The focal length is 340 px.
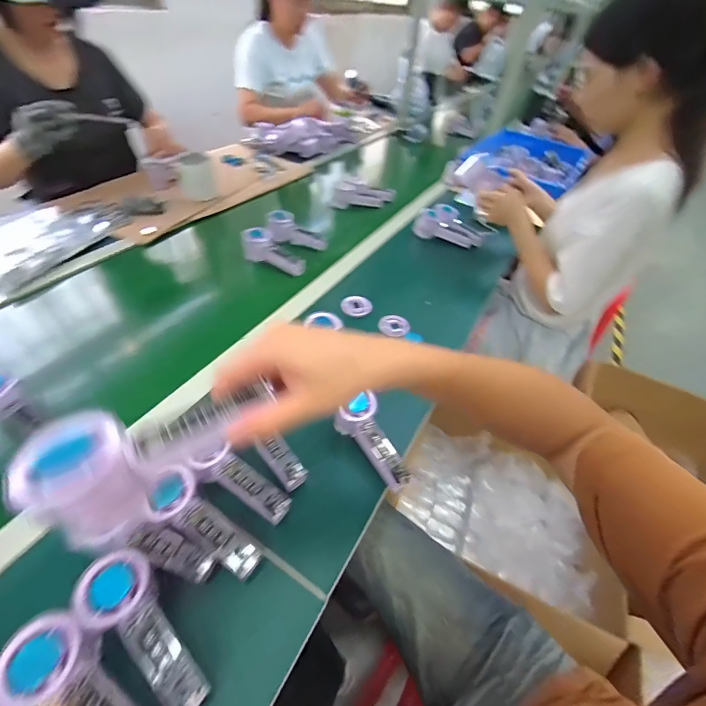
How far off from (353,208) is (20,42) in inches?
33.71

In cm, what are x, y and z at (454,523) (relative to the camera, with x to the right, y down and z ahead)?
(29.8, 50.1, 98.8)

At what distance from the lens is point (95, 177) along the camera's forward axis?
1.07 metres

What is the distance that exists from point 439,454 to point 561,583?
436 mm

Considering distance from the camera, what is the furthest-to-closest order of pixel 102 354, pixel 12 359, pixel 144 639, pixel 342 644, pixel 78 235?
1. pixel 102 354
2. pixel 12 359
3. pixel 342 644
4. pixel 78 235
5. pixel 144 639

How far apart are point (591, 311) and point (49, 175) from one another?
1.57 meters

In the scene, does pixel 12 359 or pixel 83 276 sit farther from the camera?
pixel 83 276

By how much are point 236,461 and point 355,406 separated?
0.16 metres

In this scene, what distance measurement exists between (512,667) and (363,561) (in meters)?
0.23

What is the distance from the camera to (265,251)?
745 millimetres

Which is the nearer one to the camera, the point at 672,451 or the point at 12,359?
the point at 672,451

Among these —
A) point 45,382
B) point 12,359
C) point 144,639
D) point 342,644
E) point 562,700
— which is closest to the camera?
point 144,639

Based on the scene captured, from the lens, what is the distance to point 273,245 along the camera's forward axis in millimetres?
742

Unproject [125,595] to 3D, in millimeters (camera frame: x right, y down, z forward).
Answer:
(-204, 218, 301)

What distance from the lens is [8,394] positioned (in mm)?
424

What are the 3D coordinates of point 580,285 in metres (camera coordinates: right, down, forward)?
(0.547, -0.162, 0.808)

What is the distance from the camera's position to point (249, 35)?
4.636 ft

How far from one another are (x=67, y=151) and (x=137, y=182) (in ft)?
0.96

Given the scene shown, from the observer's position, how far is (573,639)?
2.140 feet

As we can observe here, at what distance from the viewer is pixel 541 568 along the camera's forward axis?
0.89 meters

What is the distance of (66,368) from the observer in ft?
6.85

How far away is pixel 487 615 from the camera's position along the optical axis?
0.48 meters
